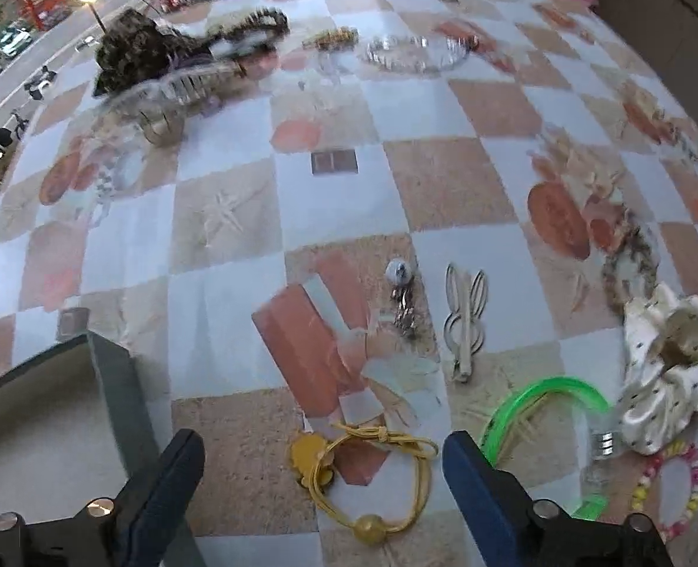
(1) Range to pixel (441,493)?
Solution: About 13.5 cm.
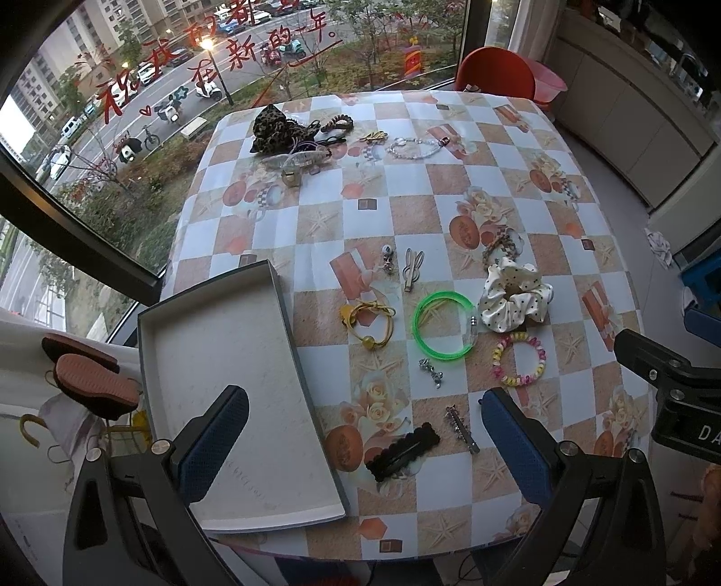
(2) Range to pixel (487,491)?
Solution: About 24.3 cm.
